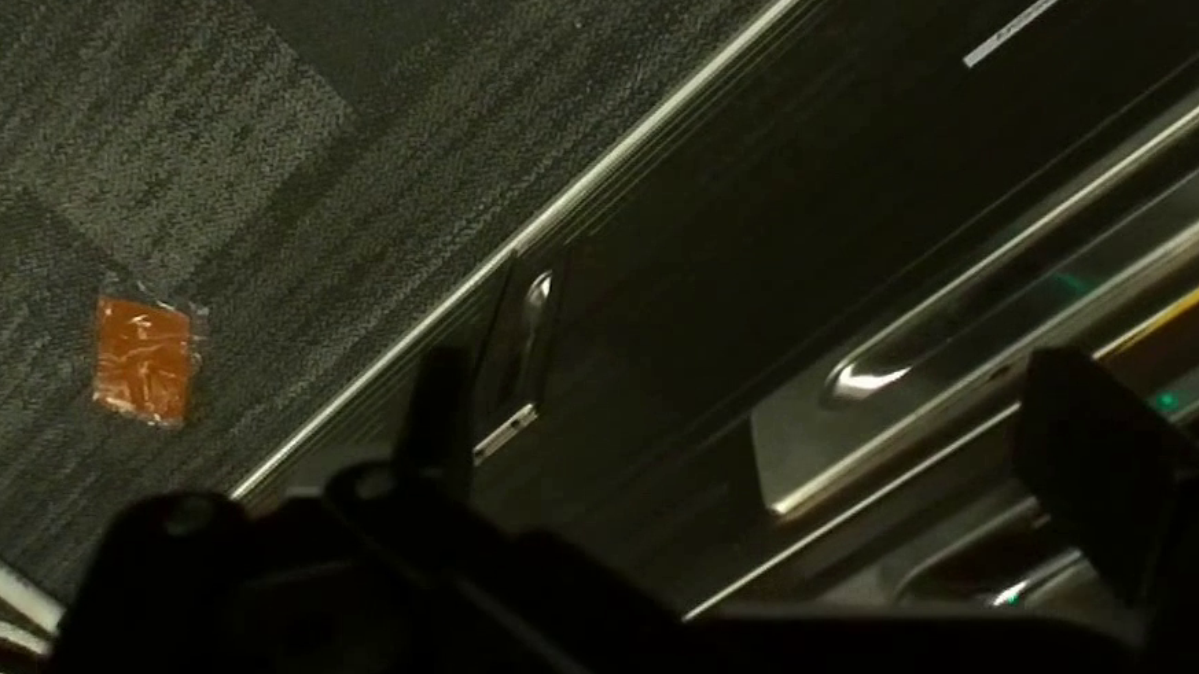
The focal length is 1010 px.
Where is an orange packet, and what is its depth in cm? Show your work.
Pixel: (144, 363)
Edge pixels: (94, 355), (194, 370)
Apparent size = √((194 - 94)² + (370 - 355)²) = 101 px
Physical size ≈ 11.4 cm
Distance from the camera = focal length × physical size / apparent size = 1010 × 11.4 / 101 = 114.0 cm
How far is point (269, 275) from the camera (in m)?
1.097
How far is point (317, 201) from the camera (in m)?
1.055
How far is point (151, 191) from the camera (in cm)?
105.9
